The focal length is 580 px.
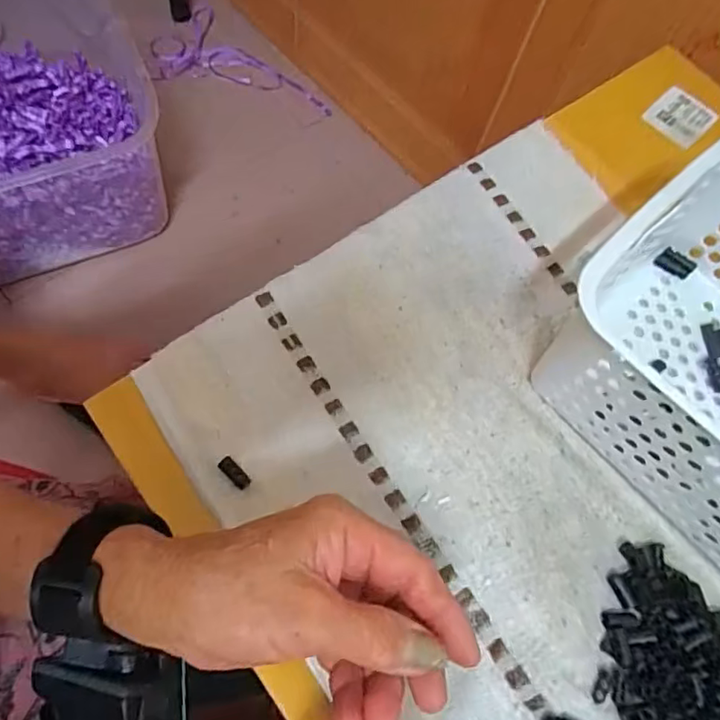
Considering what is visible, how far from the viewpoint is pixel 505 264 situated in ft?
1.383

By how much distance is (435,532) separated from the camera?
0.347m

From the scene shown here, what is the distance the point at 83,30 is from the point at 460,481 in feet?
3.540

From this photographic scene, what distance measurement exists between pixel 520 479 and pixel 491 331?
101 mm

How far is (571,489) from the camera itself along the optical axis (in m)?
0.365

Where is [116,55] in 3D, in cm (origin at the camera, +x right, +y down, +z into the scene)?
(-45.6, -57.0, 105.1)

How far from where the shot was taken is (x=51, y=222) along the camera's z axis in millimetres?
800

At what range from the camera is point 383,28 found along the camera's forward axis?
110.7 centimetres

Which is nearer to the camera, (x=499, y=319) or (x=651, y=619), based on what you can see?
(x=651, y=619)

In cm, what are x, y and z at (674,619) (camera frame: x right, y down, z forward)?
(17.8, 14.7, 33.5)

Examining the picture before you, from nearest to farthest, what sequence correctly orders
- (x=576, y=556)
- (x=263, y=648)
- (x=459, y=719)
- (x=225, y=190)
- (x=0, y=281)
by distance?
1. (x=263, y=648)
2. (x=459, y=719)
3. (x=576, y=556)
4. (x=0, y=281)
5. (x=225, y=190)

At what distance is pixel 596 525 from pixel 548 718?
110mm

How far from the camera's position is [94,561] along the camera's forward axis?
0.806 feet

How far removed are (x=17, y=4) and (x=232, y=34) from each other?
0.370 metres

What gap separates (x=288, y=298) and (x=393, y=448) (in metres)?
0.123

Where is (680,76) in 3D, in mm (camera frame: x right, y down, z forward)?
(303, -268, 544)

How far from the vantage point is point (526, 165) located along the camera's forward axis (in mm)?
460

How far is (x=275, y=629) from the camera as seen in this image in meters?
0.218

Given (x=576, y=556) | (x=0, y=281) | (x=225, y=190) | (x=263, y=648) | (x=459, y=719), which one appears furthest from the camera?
(x=225, y=190)

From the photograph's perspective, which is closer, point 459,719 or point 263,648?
point 263,648

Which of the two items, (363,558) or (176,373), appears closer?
(363,558)

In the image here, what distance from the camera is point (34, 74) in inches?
31.82

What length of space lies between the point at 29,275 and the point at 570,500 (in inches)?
33.28
